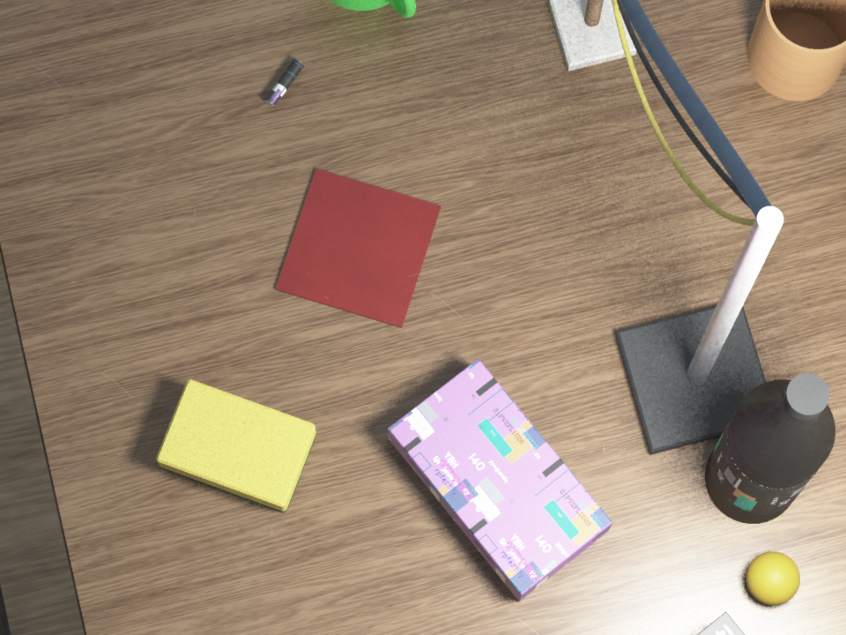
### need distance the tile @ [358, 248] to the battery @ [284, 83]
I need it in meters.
0.16 m.

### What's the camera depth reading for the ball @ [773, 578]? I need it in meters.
1.97 m.

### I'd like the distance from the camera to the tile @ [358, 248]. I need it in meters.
2.08 m.

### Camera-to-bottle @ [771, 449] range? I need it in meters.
1.82 m.

